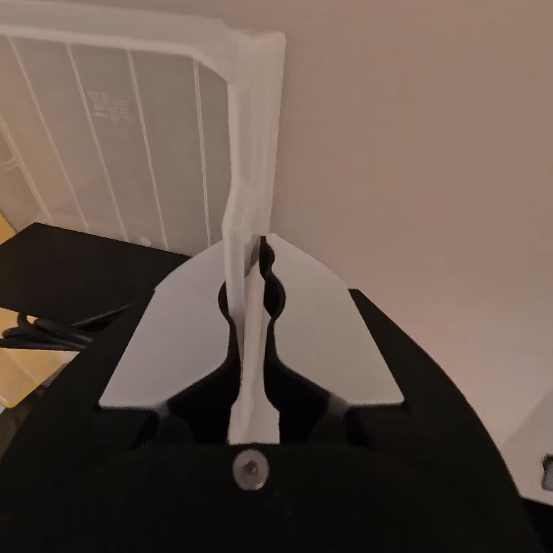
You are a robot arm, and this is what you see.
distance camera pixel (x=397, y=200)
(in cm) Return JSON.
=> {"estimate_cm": 16.5}
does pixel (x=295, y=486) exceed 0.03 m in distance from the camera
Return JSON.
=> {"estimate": true}
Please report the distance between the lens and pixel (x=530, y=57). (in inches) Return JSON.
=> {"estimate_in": 4.6}
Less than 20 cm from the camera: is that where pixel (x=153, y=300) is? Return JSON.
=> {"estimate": true}
